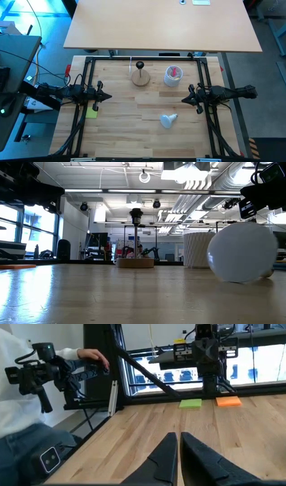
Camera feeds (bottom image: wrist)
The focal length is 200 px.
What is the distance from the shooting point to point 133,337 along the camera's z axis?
9.758 feet

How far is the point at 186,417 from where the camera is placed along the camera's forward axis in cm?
60.8

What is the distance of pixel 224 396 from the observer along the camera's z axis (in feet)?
2.329

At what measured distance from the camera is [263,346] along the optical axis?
95.9 cm

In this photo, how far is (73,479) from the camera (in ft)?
1.347

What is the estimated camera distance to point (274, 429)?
45.0 cm

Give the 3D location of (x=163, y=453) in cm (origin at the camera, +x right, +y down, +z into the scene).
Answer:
(0.8, 1.9, 7.7)

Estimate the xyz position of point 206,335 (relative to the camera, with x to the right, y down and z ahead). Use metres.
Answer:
(0.193, -0.208, 0.585)

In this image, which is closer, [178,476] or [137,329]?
[178,476]

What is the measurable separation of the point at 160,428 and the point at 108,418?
22.8cm

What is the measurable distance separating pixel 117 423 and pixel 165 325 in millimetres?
2497

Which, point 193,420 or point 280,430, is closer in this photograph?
point 280,430

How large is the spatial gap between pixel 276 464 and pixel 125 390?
1.975ft

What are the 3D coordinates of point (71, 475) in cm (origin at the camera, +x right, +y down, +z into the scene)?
(-14.8, 14.7, 42.6)

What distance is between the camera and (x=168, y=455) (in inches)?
2.95

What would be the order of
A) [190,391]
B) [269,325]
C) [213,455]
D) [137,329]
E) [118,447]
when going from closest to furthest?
[213,455]
[118,447]
[190,391]
[269,325]
[137,329]

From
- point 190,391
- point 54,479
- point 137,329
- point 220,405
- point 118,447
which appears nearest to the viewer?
point 54,479

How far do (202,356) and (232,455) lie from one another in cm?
28.0

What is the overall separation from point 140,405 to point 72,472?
1.370 ft

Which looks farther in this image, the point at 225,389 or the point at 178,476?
the point at 225,389

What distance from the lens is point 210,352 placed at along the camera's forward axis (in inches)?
20.94

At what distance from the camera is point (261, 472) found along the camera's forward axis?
1.077ft

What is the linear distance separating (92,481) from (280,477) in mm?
340
